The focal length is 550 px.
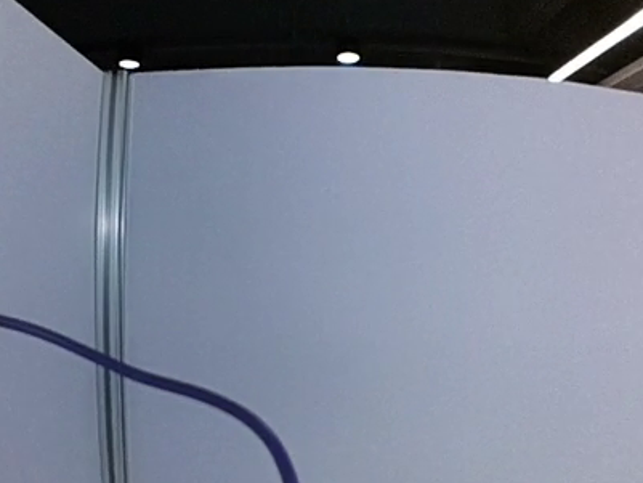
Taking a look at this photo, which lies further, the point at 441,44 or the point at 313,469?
the point at 441,44

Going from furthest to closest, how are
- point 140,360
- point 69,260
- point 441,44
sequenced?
point 441,44, point 140,360, point 69,260

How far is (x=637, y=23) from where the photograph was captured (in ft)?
8.212

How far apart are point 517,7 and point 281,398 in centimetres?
381.3

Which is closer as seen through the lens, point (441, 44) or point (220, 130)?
point (220, 130)

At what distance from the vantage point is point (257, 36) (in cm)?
363.7

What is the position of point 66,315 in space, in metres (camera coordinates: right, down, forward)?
(-0.286, 0.081, 0.564)

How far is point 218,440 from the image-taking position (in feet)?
2.209

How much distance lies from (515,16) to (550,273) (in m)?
3.648

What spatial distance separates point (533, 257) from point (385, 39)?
3391 millimetres

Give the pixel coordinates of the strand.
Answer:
(77,349)

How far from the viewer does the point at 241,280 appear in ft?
2.223

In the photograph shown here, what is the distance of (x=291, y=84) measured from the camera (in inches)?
26.85

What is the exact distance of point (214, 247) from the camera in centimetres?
67.7

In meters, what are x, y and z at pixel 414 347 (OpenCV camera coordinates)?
(0.119, 0.133, 0.680)

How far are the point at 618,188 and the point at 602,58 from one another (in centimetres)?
349.9

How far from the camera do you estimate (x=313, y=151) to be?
2.235 ft

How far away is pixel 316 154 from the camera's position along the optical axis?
0.681m
